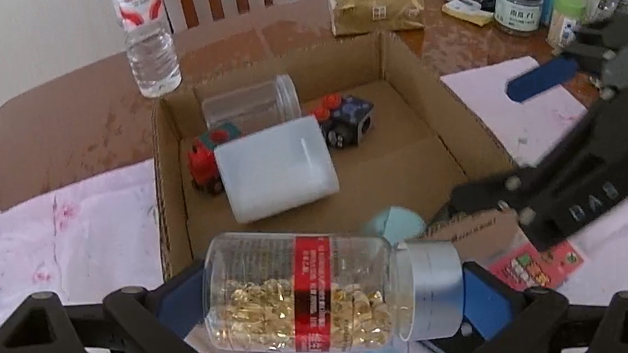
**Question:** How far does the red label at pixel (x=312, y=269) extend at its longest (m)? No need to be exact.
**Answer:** About 0.04 meters

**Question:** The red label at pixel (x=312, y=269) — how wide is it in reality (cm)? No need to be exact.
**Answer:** About 1 centimeter

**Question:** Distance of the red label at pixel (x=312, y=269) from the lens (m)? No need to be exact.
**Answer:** About 0.12 meters

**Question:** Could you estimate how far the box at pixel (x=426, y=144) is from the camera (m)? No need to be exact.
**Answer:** About 0.38 meters

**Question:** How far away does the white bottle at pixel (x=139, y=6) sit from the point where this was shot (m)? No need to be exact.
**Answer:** About 0.41 meters

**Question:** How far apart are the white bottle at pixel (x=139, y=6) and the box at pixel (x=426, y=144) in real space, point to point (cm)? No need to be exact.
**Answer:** About 35 centimeters

